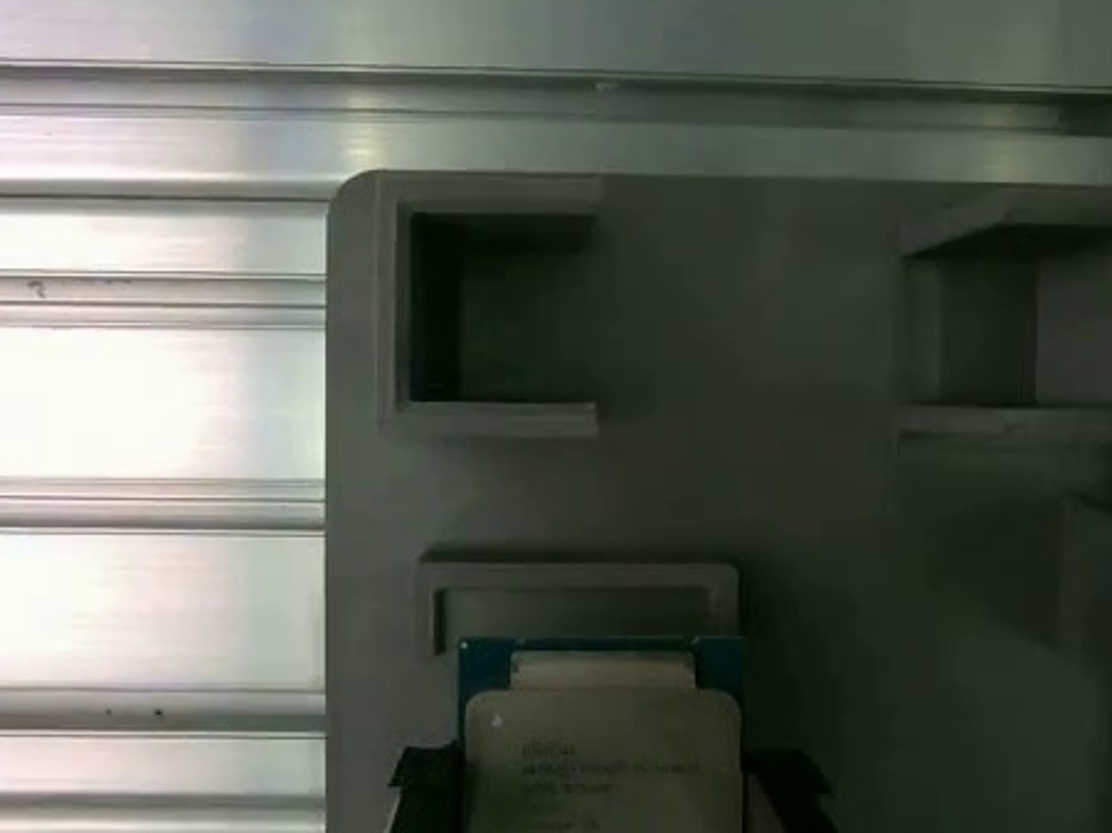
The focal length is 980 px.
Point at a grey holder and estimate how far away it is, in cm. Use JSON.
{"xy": [1056, 301], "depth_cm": 17.6}
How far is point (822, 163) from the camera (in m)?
0.188
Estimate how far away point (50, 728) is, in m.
0.188
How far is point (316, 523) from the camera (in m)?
0.187
